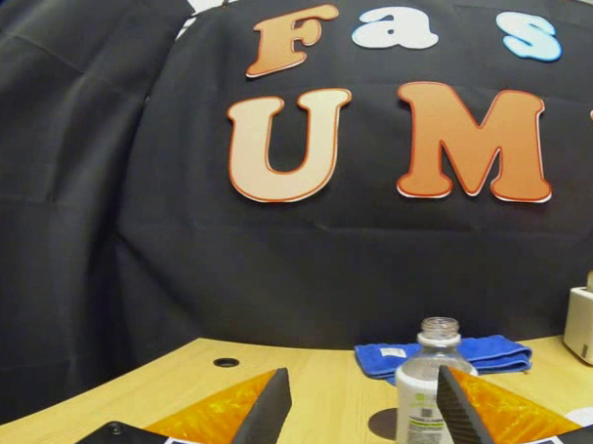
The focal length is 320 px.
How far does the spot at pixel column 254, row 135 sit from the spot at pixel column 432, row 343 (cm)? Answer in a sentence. The distance of the spot at pixel column 432, row 343 from the spot at pixel column 254, row 135 is about 67.9cm.
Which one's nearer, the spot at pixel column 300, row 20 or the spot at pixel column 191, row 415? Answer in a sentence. In the comparison between the spot at pixel column 300, row 20 and the spot at pixel column 191, row 415, the closer to the camera is the spot at pixel column 191, row 415.
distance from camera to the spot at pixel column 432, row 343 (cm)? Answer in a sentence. From the lens, the spot at pixel column 432, row 343 is about 18.4cm away.
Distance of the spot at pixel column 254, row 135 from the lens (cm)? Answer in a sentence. The camera sees the spot at pixel column 254, row 135 at a depth of 73.9cm.
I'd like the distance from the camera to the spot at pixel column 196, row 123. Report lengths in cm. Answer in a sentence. Relative to the camera, the spot at pixel column 196, row 123 sits at a depth of 79.2cm.
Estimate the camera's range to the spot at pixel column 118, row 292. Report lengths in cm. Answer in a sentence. From where the picture was taken, the spot at pixel column 118, row 292 is about 75.6cm away.
